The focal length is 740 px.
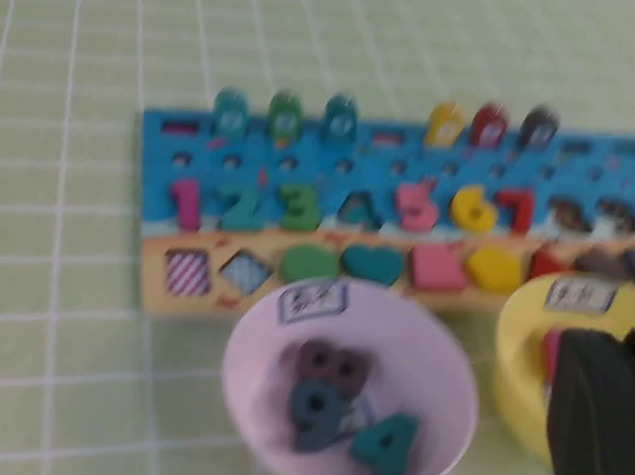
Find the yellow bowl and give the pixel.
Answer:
(516, 365)

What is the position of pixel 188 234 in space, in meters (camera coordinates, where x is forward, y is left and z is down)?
(0.459, 0.079, -0.002)

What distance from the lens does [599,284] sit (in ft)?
1.389

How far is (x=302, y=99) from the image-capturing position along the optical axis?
0.588 metres

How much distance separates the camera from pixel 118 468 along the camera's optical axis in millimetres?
361

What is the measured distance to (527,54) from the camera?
0.698m

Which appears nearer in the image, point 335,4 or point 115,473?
point 115,473

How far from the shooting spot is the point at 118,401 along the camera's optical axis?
0.383 m

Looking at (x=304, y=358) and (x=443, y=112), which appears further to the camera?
(x=443, y=112)

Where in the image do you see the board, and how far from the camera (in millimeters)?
[162,158], 502 millimeters

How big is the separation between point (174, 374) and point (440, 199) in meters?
0.226

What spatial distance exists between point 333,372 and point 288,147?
0.194 metres

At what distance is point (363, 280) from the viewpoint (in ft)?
1.475

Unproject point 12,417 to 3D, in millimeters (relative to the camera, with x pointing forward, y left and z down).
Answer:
(370, 148, 87)

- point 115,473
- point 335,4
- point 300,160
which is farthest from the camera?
point 335,4

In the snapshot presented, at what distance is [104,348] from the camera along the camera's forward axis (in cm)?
40.2

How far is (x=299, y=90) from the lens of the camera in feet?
1.952

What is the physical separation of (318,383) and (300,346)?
26mm

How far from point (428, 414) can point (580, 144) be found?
1.019 feet
